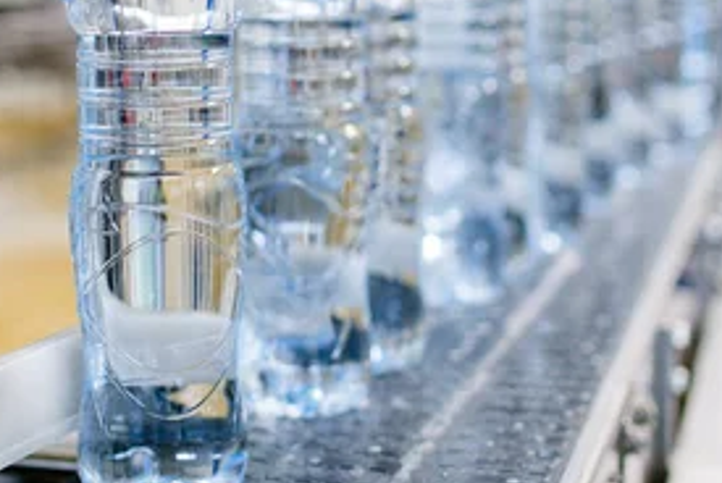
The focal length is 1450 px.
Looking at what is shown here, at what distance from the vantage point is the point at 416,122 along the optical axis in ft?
4.60

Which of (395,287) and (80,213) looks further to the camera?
(395,287)

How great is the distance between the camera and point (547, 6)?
6.52 ft

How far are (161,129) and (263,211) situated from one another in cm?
24

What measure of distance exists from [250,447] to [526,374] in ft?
0.96

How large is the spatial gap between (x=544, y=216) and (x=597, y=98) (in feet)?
1.29

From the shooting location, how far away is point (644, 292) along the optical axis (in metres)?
1.60

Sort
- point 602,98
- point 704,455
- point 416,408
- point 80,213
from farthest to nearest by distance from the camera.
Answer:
point 602,98
point 704,455
point 416,408
point 80,213

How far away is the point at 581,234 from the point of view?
1.95 metres

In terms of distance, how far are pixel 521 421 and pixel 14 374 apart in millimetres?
398

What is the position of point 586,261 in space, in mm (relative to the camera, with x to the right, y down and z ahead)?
(277, 24, 1782)

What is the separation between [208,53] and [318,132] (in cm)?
21

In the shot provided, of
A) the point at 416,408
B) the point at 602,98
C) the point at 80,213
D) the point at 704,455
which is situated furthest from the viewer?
the point at 602,98

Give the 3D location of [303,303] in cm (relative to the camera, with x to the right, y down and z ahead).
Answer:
(-5, 5, 122)

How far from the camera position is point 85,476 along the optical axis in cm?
101

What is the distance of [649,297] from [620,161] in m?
0.85

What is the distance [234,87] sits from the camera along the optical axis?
1306 millimetres

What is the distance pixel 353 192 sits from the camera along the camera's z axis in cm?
126

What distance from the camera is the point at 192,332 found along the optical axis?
103 cm

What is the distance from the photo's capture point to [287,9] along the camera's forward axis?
1.28 metres

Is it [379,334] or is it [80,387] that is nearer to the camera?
[80,387]

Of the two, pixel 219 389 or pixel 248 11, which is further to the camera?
pixel 248 11

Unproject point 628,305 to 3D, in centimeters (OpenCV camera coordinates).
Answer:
(28, 7, 155)
